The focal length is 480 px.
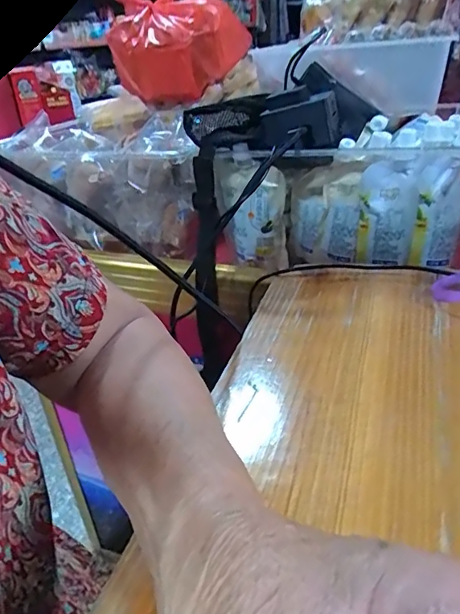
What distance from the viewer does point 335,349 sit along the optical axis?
35.4cm

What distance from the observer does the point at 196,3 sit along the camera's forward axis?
79.1cm

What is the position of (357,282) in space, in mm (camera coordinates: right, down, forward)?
(116, -23, 440)

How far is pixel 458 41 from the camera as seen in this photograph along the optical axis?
0.686 m

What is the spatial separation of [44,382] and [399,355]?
24.1cm

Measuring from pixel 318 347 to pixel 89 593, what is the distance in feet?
0.847

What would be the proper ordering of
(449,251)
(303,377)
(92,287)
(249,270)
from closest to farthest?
(92,287)
(303,377)
(449,251)
(249,270)

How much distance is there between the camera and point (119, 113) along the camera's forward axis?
2.623 feet

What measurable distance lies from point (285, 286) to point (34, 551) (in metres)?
0.290

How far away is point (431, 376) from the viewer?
0.312 m

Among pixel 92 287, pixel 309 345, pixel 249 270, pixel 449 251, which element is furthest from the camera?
pixel 249 270

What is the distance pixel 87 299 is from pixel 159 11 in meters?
0.740

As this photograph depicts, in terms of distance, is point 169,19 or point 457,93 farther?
point 169,19

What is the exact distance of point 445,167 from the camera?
1.586ft

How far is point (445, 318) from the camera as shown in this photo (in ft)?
1.233

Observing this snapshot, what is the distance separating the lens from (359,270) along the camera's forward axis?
0.457 meters

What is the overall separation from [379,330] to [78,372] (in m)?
0.223

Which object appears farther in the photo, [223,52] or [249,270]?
[223,52]

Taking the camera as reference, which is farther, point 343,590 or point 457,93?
point 457,93

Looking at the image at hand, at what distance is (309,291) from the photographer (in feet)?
1.449

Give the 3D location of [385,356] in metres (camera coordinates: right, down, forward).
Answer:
(0.110, 0.035, 0.341)

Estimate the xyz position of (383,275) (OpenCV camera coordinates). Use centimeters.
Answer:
(14.1, -2.9, 44.4)

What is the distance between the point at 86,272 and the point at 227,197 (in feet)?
0.999
